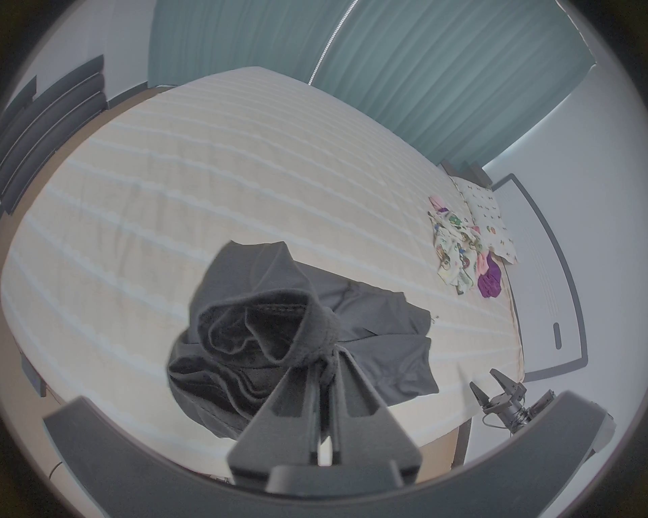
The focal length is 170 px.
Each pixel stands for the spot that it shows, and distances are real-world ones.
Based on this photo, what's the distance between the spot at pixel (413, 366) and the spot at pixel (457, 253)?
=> 35.8 cm.
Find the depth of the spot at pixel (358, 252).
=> 32.9 cm.
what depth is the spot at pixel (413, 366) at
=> 25.2 cm.
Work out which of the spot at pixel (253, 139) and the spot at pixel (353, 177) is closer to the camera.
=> The spot at pixel (253, 139).
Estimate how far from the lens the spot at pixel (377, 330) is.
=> 24.6 cm.
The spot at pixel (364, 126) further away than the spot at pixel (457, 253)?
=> Yes.
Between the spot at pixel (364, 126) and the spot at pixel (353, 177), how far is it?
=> 52.6 cm.
